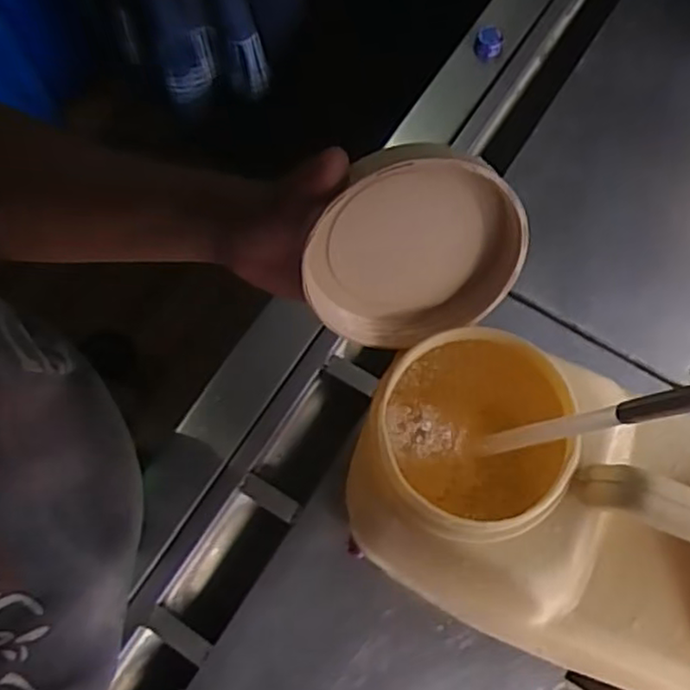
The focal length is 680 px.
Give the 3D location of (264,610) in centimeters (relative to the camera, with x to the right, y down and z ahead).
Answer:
(-9.0, 29.7, 76.5)

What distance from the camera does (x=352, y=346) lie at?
892mm

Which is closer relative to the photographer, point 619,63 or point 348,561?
point 348,561

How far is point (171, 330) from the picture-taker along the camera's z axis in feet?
5.139

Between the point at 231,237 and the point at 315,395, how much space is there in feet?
1.607

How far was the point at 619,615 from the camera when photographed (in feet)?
1.349

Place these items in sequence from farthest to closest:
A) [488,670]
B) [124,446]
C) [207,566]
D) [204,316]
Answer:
[204,316] → [207,566] → [488,670] → [124,446]

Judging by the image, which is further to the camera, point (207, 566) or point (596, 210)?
point (596, 210)

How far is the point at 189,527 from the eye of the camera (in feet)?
2.634

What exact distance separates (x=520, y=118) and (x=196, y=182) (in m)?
0.767

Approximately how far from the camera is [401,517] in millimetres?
395

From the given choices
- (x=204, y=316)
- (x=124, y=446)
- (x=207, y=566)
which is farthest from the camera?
(x=204, y=316)

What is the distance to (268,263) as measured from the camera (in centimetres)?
41.7

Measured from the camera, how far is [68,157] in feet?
1.398

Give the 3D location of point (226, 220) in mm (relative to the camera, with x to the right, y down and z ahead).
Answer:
(-72, -77, 417)

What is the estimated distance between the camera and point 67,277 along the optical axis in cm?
153.8

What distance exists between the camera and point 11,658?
28.7cm

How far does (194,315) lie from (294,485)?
0.786m

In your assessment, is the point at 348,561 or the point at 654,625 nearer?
the point at 654,625

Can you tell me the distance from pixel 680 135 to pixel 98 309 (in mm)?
1218

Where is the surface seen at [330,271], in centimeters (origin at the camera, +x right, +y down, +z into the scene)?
(-0.8, -4.2, 38.9)

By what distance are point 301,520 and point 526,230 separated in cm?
50.8

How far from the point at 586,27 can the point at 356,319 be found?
2.983 ft
